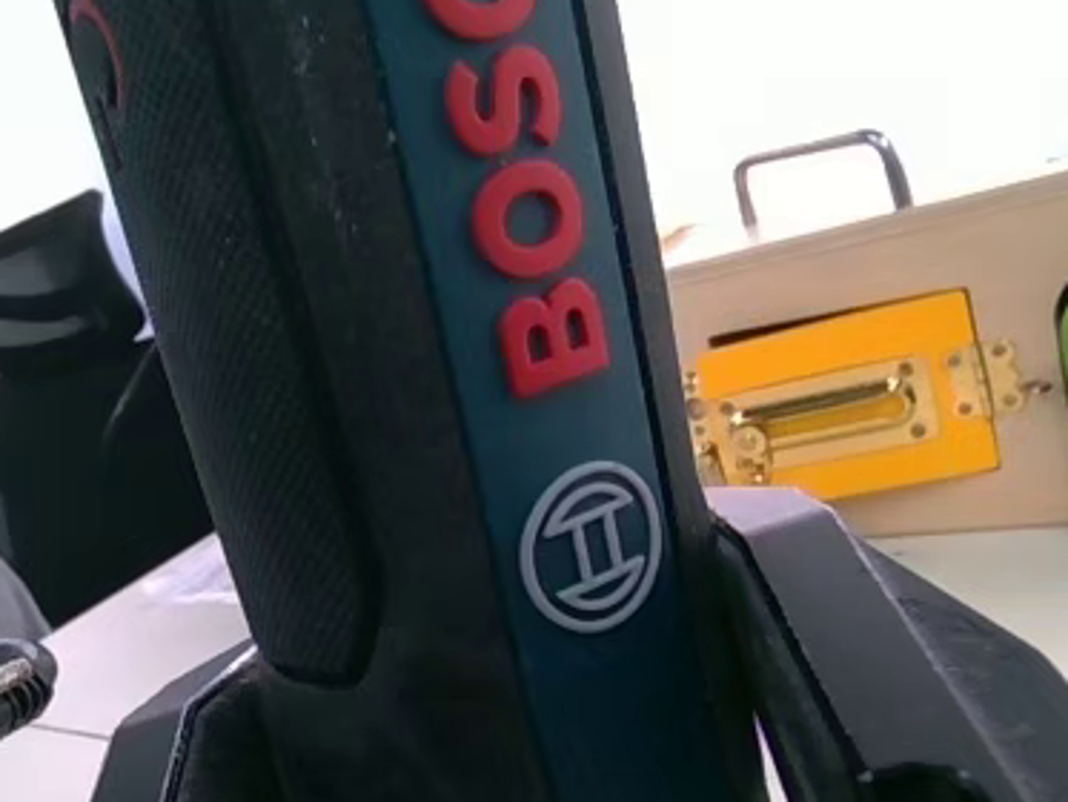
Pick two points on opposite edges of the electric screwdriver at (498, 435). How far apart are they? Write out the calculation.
Physical span ≈ 3.0 cm
Opposite edges: (206, 492), (678, 401)
Span in the image = √((678 − 206)² + (492 − 401)²) = 481 px
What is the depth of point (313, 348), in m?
0.063
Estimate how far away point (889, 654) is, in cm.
6.5
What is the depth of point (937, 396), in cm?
40.5
